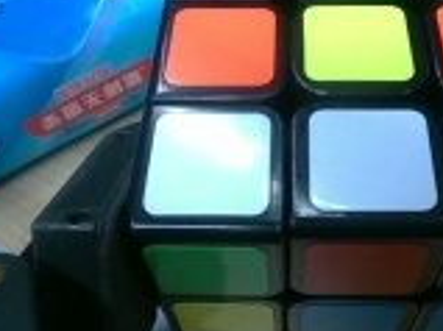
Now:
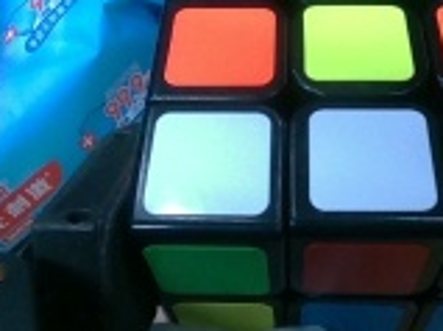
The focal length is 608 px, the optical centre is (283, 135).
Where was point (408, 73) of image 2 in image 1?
moved
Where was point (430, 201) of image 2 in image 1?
moved
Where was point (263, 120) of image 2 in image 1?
moved
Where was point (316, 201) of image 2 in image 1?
moved
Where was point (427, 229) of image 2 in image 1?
on the gripper
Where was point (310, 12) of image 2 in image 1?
moved
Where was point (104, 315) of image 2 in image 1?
on the gripper
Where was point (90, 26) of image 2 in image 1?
out of view
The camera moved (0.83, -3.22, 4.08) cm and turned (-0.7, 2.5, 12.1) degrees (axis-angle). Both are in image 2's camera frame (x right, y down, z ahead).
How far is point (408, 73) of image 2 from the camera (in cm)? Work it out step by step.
Match in image 1: it moved, so can't triangulate
Estimated depth ~ 8.4 cm
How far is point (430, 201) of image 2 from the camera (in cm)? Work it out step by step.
Match in image 1: it moved, so can't triangulate
Estimated depth ~ 7.3 cm
